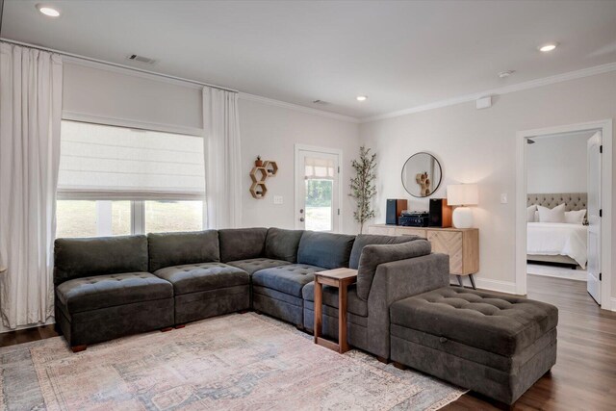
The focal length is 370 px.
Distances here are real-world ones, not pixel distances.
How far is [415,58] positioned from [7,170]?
405 centimetres

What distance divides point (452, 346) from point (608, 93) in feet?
11.8

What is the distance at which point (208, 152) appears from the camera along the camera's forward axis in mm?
4684

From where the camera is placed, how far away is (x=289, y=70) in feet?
13.7

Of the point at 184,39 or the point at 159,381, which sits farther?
the point at 184,39

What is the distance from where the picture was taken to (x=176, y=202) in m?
4.53

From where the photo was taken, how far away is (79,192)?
382 cm

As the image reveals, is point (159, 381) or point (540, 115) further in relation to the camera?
point (540, 115)

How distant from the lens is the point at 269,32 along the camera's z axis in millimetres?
3211

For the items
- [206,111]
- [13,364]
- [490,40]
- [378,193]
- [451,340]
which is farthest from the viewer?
[378,193]

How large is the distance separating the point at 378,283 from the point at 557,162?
7833 mm

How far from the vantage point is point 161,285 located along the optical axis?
11.1ft

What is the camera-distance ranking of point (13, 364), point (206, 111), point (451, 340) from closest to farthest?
1. point (451, 340)
2. point (13, 364)
3. point (206, 111)

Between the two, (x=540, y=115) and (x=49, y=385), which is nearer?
(x=49, y=385)

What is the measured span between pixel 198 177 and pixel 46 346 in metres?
2.35

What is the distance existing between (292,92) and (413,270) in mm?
3176

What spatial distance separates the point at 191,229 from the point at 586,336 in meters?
4.25

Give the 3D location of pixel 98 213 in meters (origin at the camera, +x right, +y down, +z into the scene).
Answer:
(-2.26, 0.08, 3.98)

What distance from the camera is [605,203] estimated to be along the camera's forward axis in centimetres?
403

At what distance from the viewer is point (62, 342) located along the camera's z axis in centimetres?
316

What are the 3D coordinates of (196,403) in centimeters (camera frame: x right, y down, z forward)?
(-65, 117, 217)

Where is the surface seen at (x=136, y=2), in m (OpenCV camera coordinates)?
(-1.27, -1.50, 2.72)

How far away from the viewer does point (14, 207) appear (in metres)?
3.39
